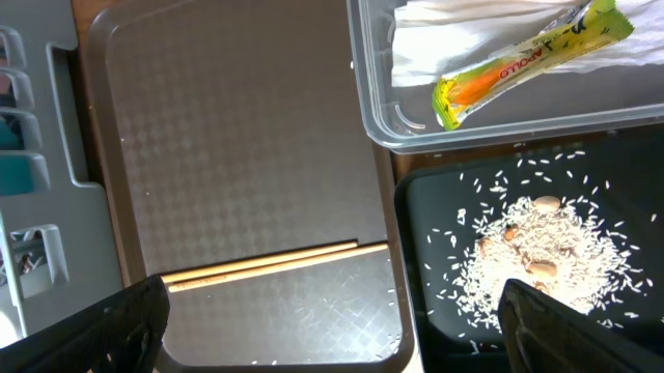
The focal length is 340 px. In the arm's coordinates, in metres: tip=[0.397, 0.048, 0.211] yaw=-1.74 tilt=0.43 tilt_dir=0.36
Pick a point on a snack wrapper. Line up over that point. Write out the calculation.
Snack wrapper: pixel (598, 26)
Spot straight below the gripper: (384, 211)
Gap right in the picture ≈ 0.144 m
Gap up in the picture ≈ 0.136 m
Picture right, in the arm's axes = (cos(yaw), sin(yaw)) = (cos(-1.74), sin(-1.74)) = (-0.168, -0.986)
Picture up, in the arm's axes = (-sin(yaw), cos(yaw)) = (0.986, -0.168)
Move = gap right * picture right + gap up * picture up = 0.144 * (-0.168, -0.986) + 0.136 * (0.986, -0.168) = (0.110, -0.165) m
Goal = tip + move = (0.397, 0.048) + (0.110, -0.165) = (0.507, -0.117) m
Length of the move = sqrt(0.110^2 + (-0.165)^2) = 0.198 m
Lined up already (within 0.02 m)? 0.198 >= 0.02, so no
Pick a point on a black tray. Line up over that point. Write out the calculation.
Black tray: pixel (620, 160)
Spot straight below the gripper: (384, 211)
Gap right in the picture ≈ 0.180 m
Gap up in the picture ≈ 0.047 m
Picture right, in the arm's axes = (cos(yaw), sin(yaw)) = (cos(-1.74), sin(-1.74)) = (-0.168, -0.986)
Picture up, in the arm's axes = (-sin(yaw), cos(yaw)) = (0.986, -0.168)
Move = gap right * picture right + gap up * picture up = 0.180 * (-0.168, -0.986) + 0.047 * (0.986, -0.168) = (0.016, -0.185) m
Goal = tip + move = (0.397, 0.048) + (0.016, -0.185) = (0.413, -0.137) m
Length of the move = sqrt(0.016^2 + (-0.185)^2) = 0.186 m
Lined up already (within 0.02 m)? 0.186 >= 0.02, so no
